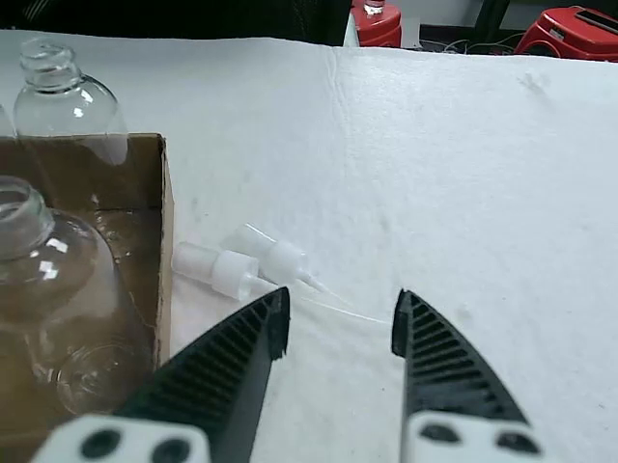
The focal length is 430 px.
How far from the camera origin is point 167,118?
0.349 meters

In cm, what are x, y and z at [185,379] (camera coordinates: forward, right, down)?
(9.4, -2.8, 3.2)

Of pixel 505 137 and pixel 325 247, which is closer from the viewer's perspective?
pixel 325 247

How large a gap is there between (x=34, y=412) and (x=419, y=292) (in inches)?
8.09

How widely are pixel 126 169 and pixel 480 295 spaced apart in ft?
0.726

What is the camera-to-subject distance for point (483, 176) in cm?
33.7

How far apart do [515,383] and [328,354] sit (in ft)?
0.322

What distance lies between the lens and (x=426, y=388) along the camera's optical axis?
0.088 metres

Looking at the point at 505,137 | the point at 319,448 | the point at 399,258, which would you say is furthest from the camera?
the point at 505,137

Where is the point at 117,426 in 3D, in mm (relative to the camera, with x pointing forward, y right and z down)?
(76, -35, 34)

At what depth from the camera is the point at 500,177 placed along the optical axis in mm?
337

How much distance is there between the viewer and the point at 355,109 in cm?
38.1

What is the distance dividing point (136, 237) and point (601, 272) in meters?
0.295

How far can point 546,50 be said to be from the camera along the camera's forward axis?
4.470 feet

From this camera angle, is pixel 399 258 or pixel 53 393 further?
pixel 399 258

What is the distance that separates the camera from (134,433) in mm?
75

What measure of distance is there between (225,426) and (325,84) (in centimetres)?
36.5

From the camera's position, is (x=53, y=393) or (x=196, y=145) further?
(x=196, y=145)

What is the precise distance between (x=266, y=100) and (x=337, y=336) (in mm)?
229

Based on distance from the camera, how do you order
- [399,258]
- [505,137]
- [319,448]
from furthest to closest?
[505,137] > [399,258] > [319,448]

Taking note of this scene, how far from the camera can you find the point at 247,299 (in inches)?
9.75

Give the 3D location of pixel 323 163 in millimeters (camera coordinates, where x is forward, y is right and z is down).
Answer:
(330, 5, -52)

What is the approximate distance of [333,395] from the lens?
0.216 m
